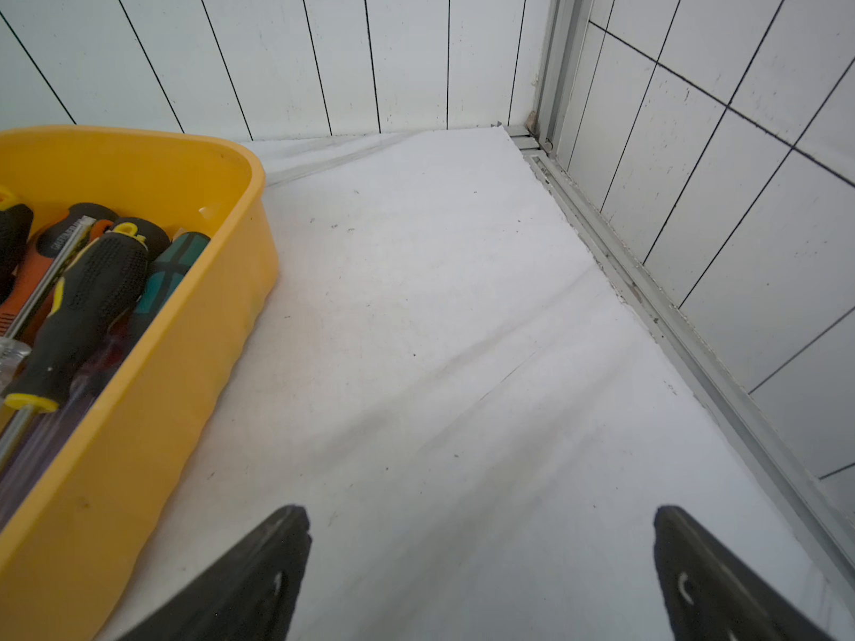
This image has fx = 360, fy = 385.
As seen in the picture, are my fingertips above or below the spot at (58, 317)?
below
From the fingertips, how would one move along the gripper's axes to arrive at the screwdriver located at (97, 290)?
178 millimetres to the left / 26 millimetres up / 89 millimetres forward
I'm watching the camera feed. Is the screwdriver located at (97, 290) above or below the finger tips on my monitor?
above
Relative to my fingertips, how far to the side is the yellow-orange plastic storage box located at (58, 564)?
117 millimetres to the left
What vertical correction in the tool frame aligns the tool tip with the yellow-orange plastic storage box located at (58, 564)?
12 millimetres down
